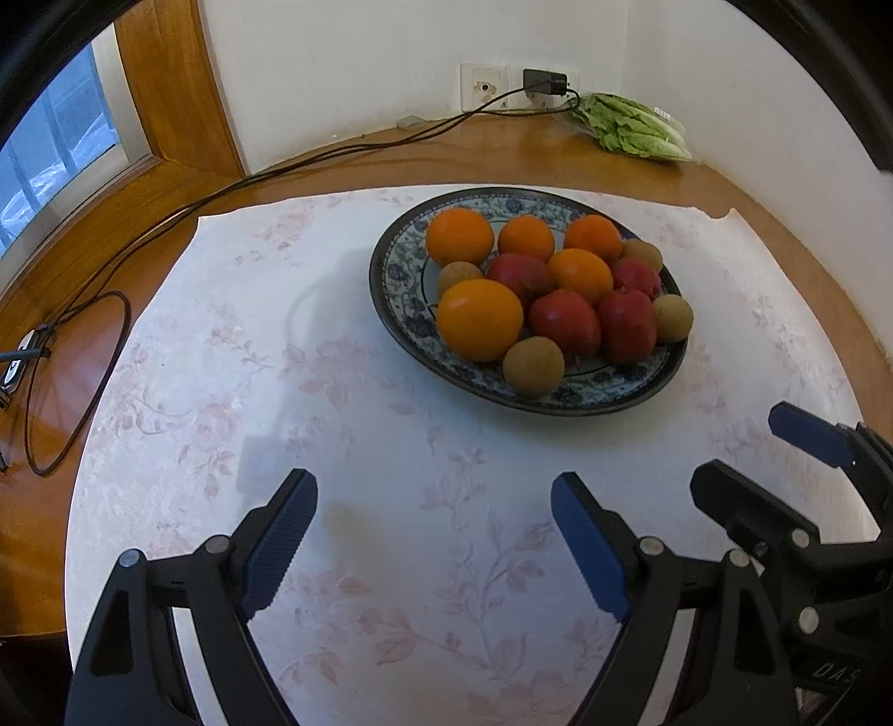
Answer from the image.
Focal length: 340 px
Q: How wide must the gripper open to fit around the orange near (479, 313)? Use a full sentence.
A: A gripper closing on the orange near (479, 313) needs an opening of about 3.5 centimetres.
Q: what is distance between the brown fruit near (534, 361) and the orange near (479, 313)
Use a full sentence.
A: The Euclidean distance from the brown fruit near (534, 361) to the orange near (479, 313) measures 2.8 centimetres.
Q: Depth check: which is nearer the camera, the orange near (479, 313) or the blue patterned plate near (401, 268)? Use a full sentence.
A: Depth-wise, of the orange near (479, 313) and the blue patterned plate near (401, 268), the nearer is the orange.
